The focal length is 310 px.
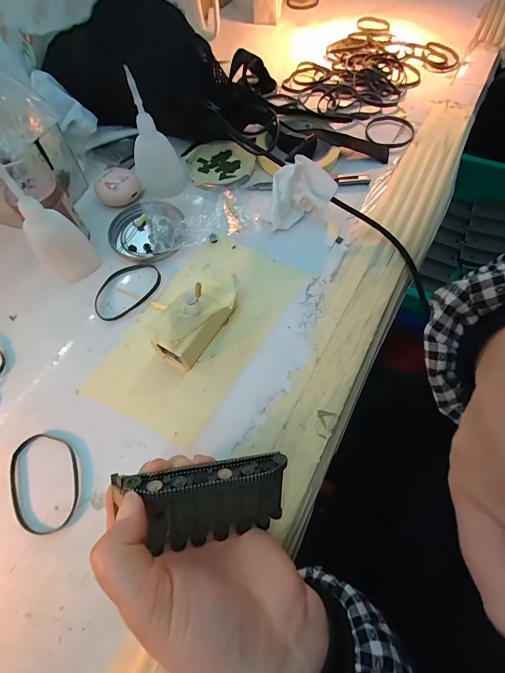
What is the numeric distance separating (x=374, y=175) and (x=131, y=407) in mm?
365

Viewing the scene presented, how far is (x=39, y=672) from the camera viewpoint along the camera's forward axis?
182 millimetres

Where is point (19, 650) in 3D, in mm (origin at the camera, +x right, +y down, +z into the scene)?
(-139, 187, 185)

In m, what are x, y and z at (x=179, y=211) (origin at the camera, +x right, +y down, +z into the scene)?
(-0.079, -0.135, 0.337)

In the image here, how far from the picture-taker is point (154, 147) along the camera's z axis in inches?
12.36

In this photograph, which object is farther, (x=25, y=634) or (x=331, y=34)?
(x=331, y=34)

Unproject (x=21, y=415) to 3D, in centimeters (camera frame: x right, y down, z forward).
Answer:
(-18.3, 6.3, 24.7)

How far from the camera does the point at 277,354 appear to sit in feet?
0.88

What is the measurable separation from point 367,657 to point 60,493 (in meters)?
0.21

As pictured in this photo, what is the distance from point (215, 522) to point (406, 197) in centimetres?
35.3

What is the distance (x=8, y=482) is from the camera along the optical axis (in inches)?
8.88

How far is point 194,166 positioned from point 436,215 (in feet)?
0.94

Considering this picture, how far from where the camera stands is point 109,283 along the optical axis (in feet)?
1.00

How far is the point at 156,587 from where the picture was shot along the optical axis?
129 mm

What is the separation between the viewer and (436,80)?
458mm

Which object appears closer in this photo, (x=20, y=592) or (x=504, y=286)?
(x=504, y=286)

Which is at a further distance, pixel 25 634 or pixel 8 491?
pixel 8 491

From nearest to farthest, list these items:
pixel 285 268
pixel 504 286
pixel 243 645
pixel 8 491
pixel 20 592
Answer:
pixel 243 645, pixel 504 286, pixel 20 592, pixel 8 491, pixel 285 268

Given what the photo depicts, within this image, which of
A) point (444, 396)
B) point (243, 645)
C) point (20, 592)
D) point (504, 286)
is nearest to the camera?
point (243, 645)

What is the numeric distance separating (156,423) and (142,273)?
0.487ft

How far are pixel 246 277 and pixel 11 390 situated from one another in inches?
8.80

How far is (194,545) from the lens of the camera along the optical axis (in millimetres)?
178

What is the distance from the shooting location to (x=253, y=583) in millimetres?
149
